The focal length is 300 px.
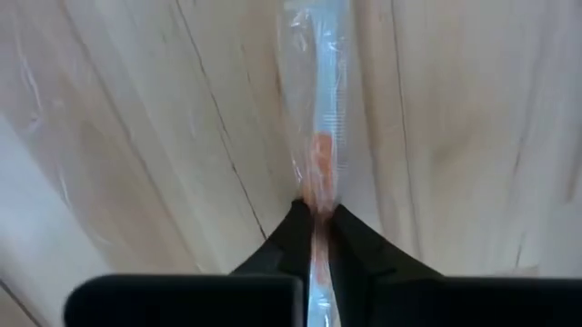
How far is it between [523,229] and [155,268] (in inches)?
5.26

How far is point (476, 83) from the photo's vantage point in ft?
0.257

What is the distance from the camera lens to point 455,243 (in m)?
0.104

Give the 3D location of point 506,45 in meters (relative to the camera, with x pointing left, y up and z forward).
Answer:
(-0.055, 0.030, 0.074)

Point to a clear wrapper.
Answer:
(317, 146)

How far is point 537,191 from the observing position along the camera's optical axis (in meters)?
0.094

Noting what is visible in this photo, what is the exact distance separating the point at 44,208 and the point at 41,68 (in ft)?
0.159

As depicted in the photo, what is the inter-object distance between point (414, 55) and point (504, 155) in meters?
0.043

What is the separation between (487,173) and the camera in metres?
0.091

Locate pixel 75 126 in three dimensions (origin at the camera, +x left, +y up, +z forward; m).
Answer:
(0.062, 0.011, 0.084)

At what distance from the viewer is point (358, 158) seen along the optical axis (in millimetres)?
89

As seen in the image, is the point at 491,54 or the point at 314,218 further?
the point at 314,218

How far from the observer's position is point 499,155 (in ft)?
0.290

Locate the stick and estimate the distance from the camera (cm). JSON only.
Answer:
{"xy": [318, 185], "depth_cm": 9.4}

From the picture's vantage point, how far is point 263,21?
0.072 m

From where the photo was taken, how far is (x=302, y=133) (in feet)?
0.281

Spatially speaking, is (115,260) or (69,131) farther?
(115,260)
